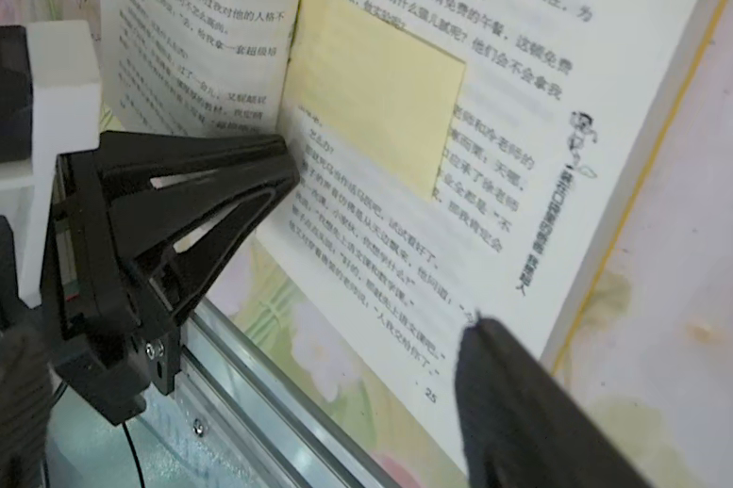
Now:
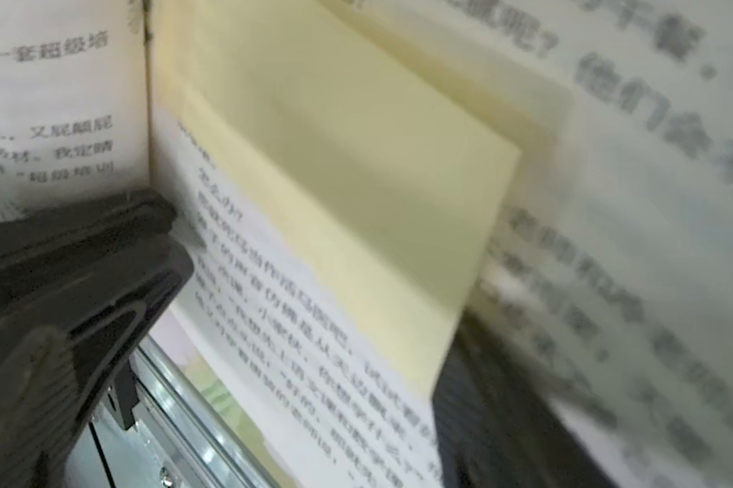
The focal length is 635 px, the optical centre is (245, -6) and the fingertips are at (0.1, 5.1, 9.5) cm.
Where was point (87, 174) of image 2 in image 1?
[245, 129]
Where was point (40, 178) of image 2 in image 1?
[222, 125]
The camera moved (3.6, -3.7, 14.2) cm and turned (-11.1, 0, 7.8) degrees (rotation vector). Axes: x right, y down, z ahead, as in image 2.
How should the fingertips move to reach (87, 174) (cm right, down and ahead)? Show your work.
Match in image 1: (245, 129)
Lens distortion: small
With the camera's turn undone = (245, 129) rotated by (11.1, 0, -7.8) degrees = (255, 3)
Disparity in y = 3 - 174 = -171 px
Pixels from centre = 3 - (-6) = 9 px
Depth = (focal length * move down - pixels from centre * move ahead) / disparity = (635 * (-3.7) - 9 * 14.2) / (-171) = (-2349.5 - 127.8) / (-171) = -2477.3 / (-171) = 14.5 cm
Right of the camera ≈ -3.6 cm
Down from the camera ≈ 3.8 cm
From the fingertips = (right, down, depth) - fingertips = (-3.6, 3.8, 14.5) - (0.1, 5.1, 9.5) = (-3.7, -1.3, 5.0) cm
Would the fingertips close on that exact spot? no
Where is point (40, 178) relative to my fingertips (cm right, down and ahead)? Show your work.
Match in image 1: (222, 125)
Lens distortion: small
With the camera's turn undone = (222, 125) rotated by (11.1, 0, -7.8) degrees = (232, 2)
Disparity in x = 232 - 40 = 192 px
Pixels from centre = 232 - 245 = -13 px
Depth = (focal length * move right - pixels from centre * move ahead) / disparity = (635 * 3.6 - (-13) * 14.2) / 192 = (2286 - (-184.6)) / 192 = 2470.6 / 192 = 12.9 cm
Right of the camera ≈ -4.2 cm
Down from the camera ≈ 3.5 cm
From the fingertips = (right, down, depth) - fingertips = (-4.2, 3.5, 12.9) - (0.1, 5.1, 9.5) = (-4.3, -1.6, 3.4) cm
Would the fingertips close on that exact spot? no
